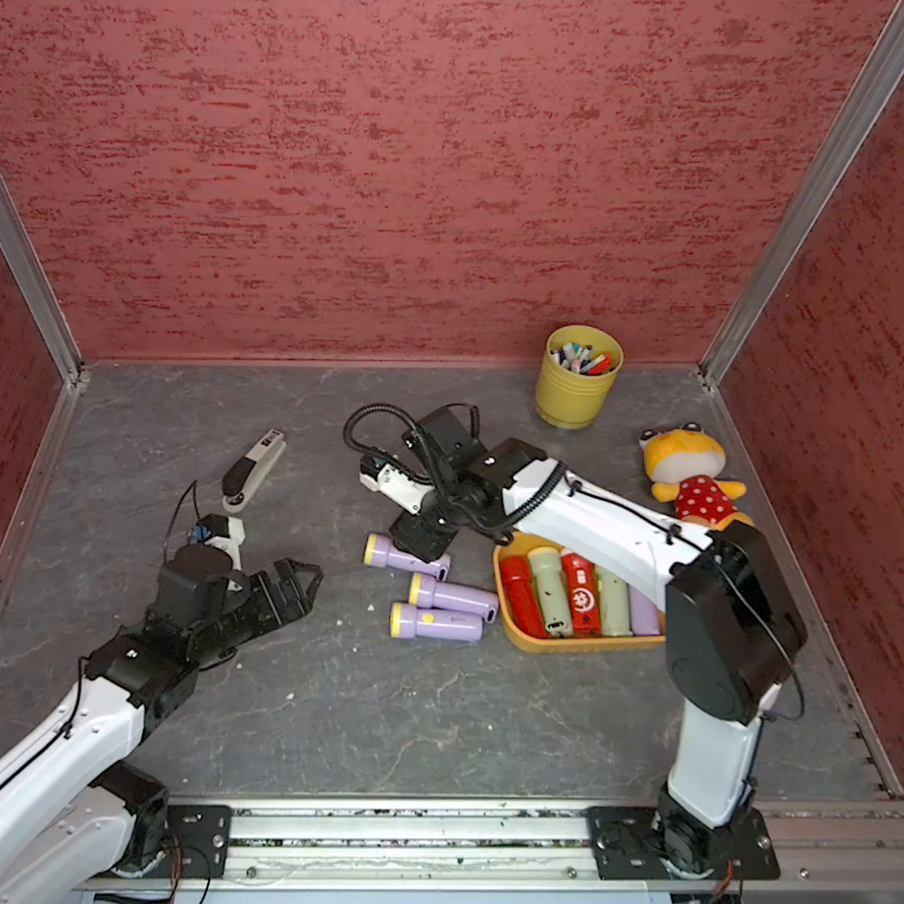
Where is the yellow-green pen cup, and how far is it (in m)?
(578, 370), 1.050 m
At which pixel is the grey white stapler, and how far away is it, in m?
(267, 452), 1.067 m
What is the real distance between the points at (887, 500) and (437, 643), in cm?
60.9
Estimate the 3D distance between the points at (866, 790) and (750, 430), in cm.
56.8
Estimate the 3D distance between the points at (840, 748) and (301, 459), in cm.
81.8
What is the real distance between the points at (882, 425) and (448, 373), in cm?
63.5
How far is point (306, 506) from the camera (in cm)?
105.0
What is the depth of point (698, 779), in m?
0.621
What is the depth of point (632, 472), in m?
1.095
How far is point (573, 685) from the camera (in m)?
0.876
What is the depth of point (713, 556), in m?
0.522
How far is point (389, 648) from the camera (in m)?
0.902
